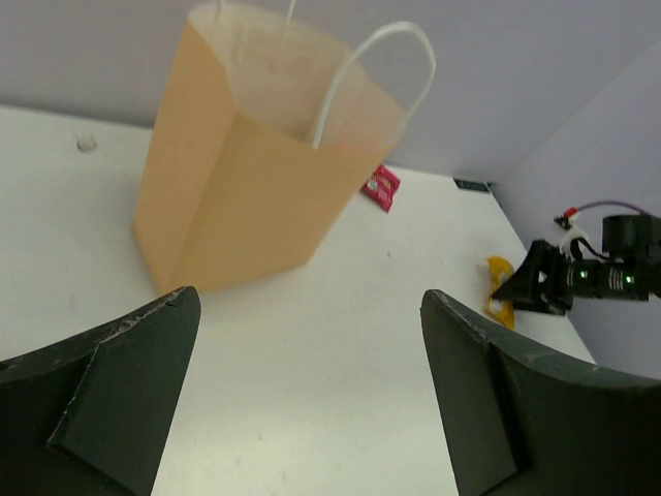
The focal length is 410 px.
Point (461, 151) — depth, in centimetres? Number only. 85.6
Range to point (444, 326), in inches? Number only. 4.8
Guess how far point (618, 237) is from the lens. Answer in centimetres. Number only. 56.9
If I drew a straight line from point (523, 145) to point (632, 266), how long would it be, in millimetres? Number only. 423
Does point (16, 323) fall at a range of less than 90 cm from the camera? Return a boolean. true
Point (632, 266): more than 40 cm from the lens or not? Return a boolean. true
